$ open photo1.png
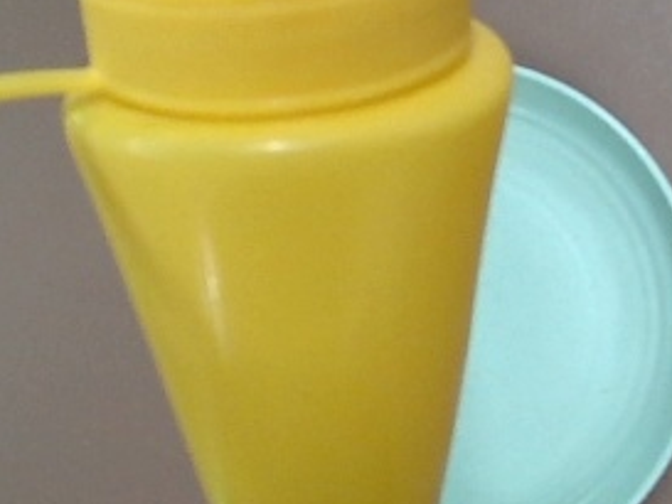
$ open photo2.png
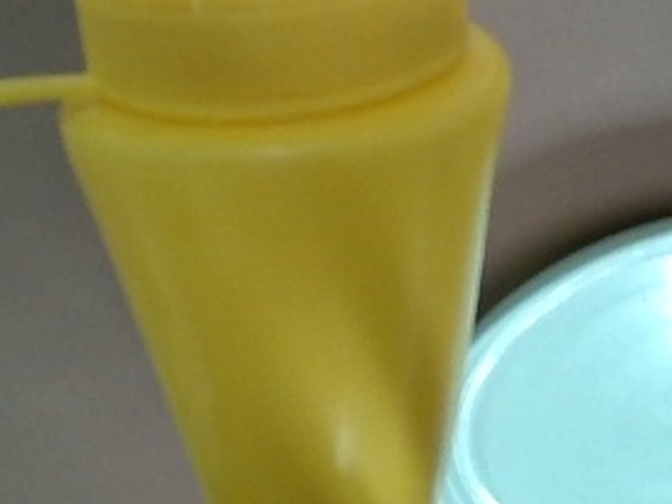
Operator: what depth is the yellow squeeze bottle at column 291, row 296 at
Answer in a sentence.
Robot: The yellow squeeze bottle at column 291, row 296 lies at roughly 11.5 cm from the camera.
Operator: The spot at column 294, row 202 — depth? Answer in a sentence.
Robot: From the viewpoint of this photo, the spot at column 294, row 202 is 11.5 cm away.
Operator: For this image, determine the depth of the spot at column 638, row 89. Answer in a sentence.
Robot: The estimated depth of the spot at column 638, row 89 from the camera is 25.5 cm.
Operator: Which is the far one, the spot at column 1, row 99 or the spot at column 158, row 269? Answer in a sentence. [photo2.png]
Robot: Seen from the camera, of the spot at column 1, row 99 and the spot at column 158, row 269 the further one is the spot at column 1, row 99.
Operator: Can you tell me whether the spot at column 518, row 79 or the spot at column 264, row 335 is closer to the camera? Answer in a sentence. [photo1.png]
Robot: From the camera's viewpoint, the closer of the spot at column 518, row 79 and the spot at column 264, row 335 is the spot at column 264, row 335.
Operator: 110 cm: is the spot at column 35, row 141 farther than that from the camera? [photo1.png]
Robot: No
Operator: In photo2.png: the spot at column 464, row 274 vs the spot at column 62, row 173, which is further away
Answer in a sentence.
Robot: Between the spot at column 62, row 173 and the spot at column 464, row 274, the one that lies farther from the camera is the spot at column 62, row 173.
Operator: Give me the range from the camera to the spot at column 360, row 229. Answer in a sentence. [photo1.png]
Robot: Measured from the camera, the spot at column 360, row 229 is 7.6 cm away.
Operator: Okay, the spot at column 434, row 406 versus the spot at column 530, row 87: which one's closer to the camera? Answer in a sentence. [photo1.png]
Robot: The spot at column 434, row 406 and the spot at column 530, row 87 differ in depth, and the closer of them is the spot at column 434, row 406.
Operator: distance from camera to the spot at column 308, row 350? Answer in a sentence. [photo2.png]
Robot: The distance between the lens and the spot at column 308, row 350 is 11.5 cm.
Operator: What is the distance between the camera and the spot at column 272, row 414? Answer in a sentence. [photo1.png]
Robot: Along the camera's viewing axis, the spot at column 272, row 414 is 8.2 cm out.
